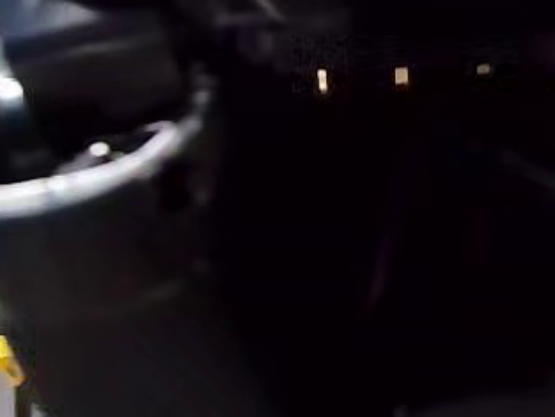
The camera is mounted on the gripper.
camera to the point at <195, 256> distance pls
[a] 6cm [b] 4cm
Answer:
a
please estimate depth for the point at <66, 98>
[a] 12cm [b] 6cm
Answer:
b
Measure how far the point at <406, 68> and the point at <73, 157> are from each other.
[a] 4cm [b] 1cm [c] 2cm [d] 8cm
Answer:
a
depth of the point at <406, 68>
[a] 6cm [b] 2cm [c] 4cm [d] 3cm
Answer:
a
